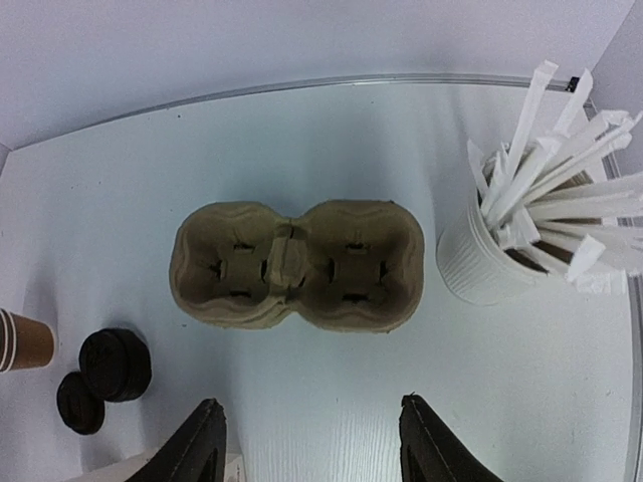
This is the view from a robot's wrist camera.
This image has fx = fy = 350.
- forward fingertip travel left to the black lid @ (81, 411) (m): 0.151
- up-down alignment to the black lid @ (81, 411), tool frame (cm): 26.2 down
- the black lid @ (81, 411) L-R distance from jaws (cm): 30.1 to the left
